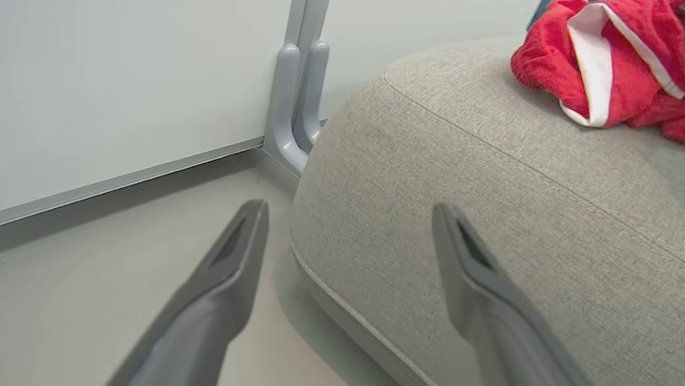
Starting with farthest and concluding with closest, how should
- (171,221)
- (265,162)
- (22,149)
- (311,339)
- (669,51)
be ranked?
(265,162)
(171,221)
(311,339)
(22,149)
(669,51)

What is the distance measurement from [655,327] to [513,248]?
95mm

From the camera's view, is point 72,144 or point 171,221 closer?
point 72,144

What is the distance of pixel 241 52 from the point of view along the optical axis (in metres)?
0.549

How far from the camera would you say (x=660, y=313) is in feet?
0.821

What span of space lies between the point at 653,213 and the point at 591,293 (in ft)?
0.226

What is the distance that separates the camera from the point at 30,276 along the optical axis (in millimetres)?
454

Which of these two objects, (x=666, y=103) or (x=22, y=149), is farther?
(x=22, y=149)

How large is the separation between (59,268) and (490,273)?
53.7 centimetres

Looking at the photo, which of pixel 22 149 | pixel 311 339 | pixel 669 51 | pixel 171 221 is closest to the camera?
pixel 669 51

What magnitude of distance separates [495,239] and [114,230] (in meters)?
0.481

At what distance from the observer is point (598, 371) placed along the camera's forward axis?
0.269m

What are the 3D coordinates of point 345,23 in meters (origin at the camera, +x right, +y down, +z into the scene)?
(0.005, -0.282, 0.675)

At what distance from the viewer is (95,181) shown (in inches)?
19.48

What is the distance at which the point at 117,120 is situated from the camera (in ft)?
1.547

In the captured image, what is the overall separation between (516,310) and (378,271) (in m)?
0.297

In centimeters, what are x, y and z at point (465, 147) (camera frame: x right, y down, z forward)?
(9.5, -3.5, 31.4)

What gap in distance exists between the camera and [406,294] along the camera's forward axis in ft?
1.160

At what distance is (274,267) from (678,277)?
1.446 ft

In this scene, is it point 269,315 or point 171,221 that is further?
point 171,221

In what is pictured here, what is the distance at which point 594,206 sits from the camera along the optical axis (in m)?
0.277

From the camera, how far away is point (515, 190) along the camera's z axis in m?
0.294

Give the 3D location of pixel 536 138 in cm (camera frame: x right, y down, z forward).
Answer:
(14.7, -4.2, 30.8)
